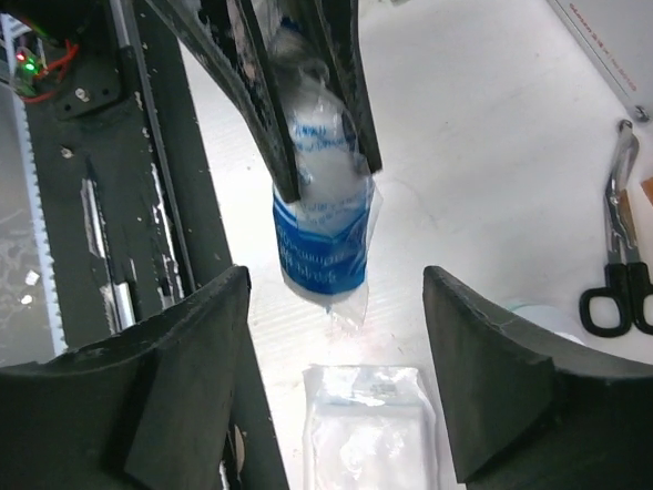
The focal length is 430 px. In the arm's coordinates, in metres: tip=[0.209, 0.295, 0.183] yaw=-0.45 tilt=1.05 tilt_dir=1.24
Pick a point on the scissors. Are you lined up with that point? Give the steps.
Scissors: at (628, 287)
Going straight down, the gripper lands at: (336, 274)
Offset right in the picture ~ 0.161 m
Offset up in the picture ~ -0.005 m
Picture right, in the arm's axes = (cos(yaw), sin(yaw)) = (cos(-0.45), sin(-0.45)) = (0.900, -0.435)
Picture up, in the arm's axes = (-sin(yaw), cos(yaw)) = (0.435, 0.900)
Move = offset right * picture right + offset up * picture up = 0.161 * (0.900, -0.435) + (-0.005) * (0.435, 0.900) = (0.143, -0.075) m
Goal = tip + move = (0.209, 0.295) + (0.143, -0.075) = (0.352, 0.220) m
Length of the move = sqrt(0.143**2 + (-0.075)**2) = 0.161 m
Lined up (within 0.02 m)? 0.161 >= 0.02, so no
